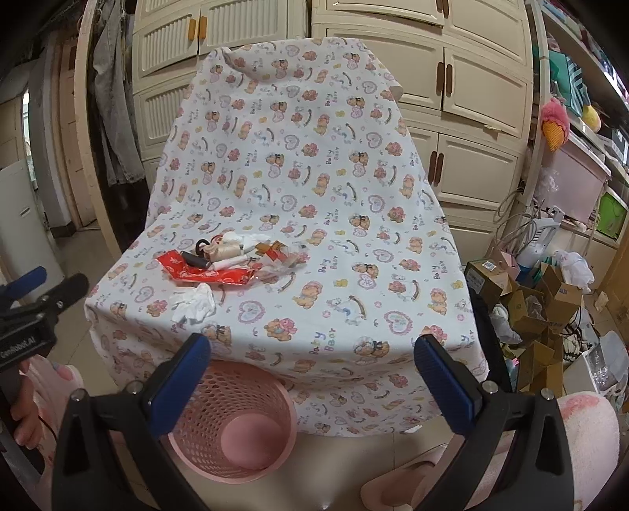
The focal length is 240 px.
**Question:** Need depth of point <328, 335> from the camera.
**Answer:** 240 mm

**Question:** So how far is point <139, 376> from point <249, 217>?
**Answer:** 432 mm

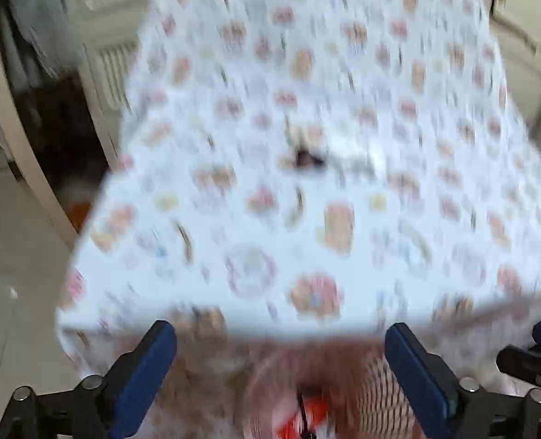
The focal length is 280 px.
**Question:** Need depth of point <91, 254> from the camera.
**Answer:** 174 mm

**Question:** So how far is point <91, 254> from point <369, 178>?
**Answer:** 237 mm

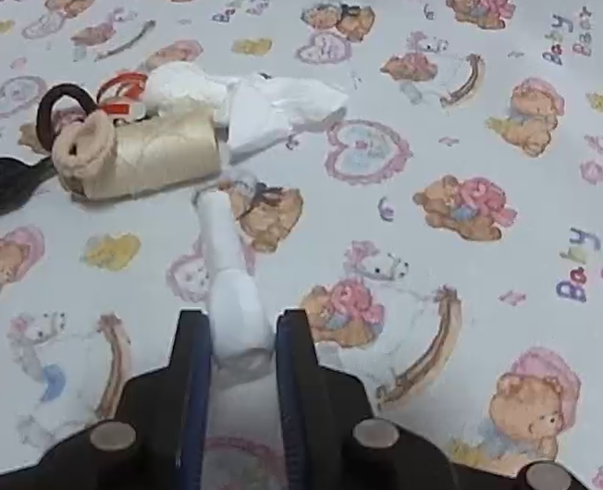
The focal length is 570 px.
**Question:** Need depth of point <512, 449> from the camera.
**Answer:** 128 mm

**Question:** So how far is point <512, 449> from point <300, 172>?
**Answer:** 116 mm

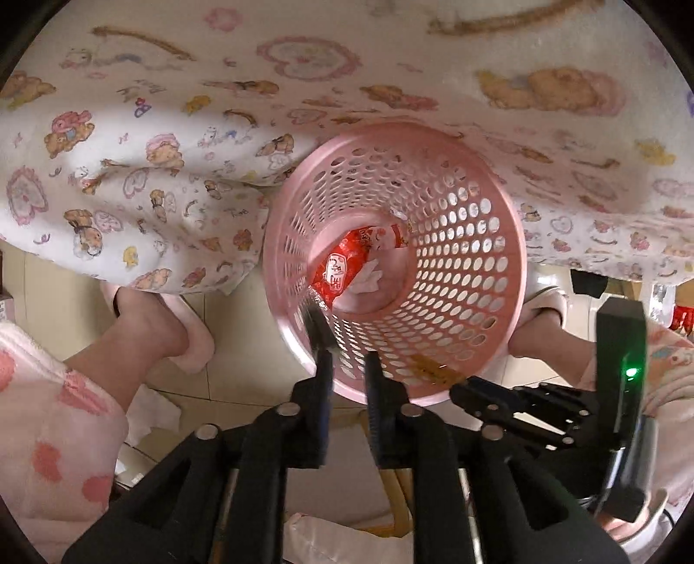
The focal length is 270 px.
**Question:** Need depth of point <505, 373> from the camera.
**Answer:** 493 mm

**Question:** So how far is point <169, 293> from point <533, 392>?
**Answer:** 340 mm

